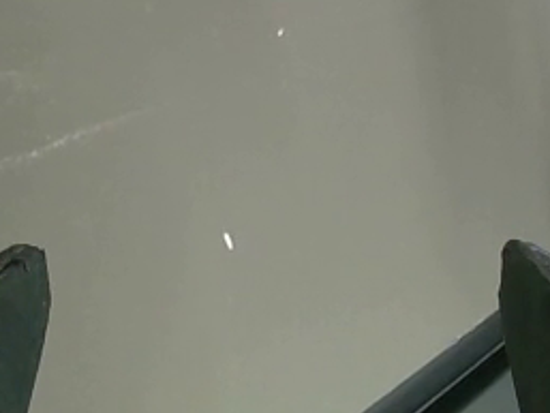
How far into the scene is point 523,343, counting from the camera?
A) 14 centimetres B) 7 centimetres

A) 14 centimetres

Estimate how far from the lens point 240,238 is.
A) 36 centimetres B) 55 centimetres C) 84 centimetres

A) 36 centimetres

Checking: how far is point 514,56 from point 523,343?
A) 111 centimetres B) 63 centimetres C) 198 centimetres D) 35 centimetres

D) 35 centimetres

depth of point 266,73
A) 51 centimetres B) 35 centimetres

B) 35 centimetres

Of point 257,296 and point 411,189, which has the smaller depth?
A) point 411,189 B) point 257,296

B) point 257,296

